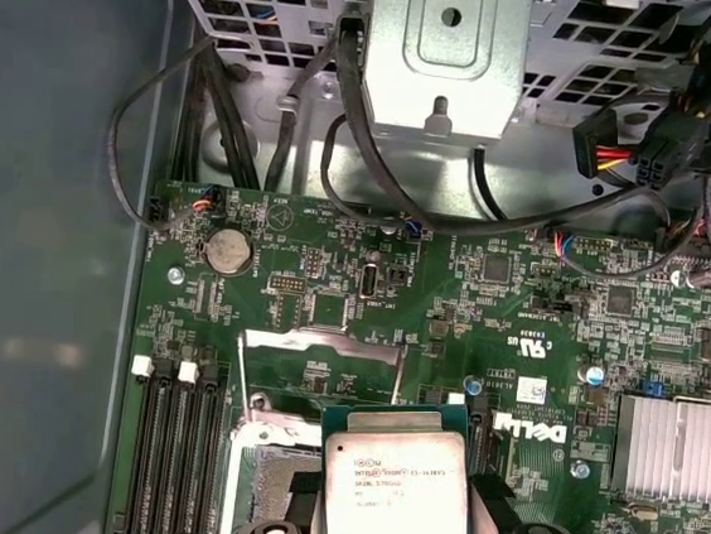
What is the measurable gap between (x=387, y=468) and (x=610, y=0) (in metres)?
0.164

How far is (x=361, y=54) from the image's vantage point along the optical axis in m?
0.169

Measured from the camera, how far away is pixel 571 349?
0.747 feet

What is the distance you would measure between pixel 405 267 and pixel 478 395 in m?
0.066

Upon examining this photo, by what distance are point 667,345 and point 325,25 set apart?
206 mm

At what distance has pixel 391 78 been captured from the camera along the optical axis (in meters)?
0.152

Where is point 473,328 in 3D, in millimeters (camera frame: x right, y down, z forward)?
(54, 28, 228)

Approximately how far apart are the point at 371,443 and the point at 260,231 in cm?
11.7

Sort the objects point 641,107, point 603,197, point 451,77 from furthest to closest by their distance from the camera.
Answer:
point 641,107
point 603,197
point 451,77

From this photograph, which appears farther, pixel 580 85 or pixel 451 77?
pixel 580 85

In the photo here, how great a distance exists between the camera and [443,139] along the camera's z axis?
15.7cm

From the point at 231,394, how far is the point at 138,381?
4.0 cm

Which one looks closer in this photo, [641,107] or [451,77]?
[451,77]

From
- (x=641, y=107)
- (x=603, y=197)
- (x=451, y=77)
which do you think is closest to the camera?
(x=451, y=77)

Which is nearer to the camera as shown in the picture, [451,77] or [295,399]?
[451,77]

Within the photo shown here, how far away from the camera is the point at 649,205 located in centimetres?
24.3

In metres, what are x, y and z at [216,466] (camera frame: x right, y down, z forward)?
(-0.063, 0.090, 0.224)

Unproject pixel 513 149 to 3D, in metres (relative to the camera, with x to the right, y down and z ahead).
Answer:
(0.078, -0.058, 0.247)

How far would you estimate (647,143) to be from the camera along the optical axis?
0.148 meters

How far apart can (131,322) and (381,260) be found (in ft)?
0.387

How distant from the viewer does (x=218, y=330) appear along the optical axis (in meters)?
0.229

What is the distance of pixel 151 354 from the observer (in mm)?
228

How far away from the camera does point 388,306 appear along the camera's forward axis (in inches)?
9.02
